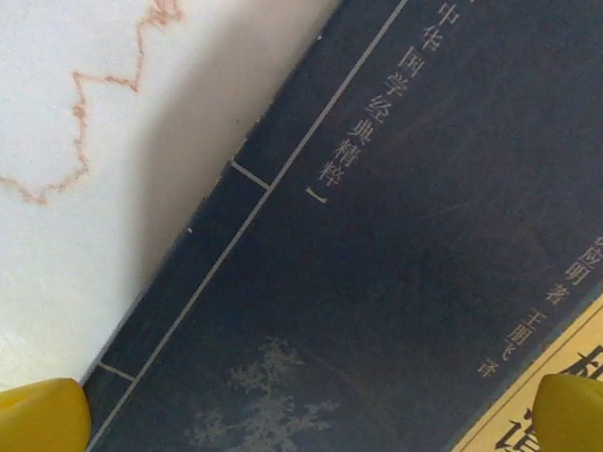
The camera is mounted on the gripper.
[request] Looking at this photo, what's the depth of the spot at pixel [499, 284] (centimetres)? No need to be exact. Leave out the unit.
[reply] 10
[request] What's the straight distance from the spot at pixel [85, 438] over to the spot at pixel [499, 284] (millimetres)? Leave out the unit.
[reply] 96
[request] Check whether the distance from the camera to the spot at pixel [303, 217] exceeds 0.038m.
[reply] Yes
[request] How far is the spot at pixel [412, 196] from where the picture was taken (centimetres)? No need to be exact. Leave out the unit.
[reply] 9
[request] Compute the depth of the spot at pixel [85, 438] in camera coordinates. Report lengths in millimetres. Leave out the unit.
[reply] 95
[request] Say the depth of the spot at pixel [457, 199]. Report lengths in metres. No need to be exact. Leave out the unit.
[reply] 0.09
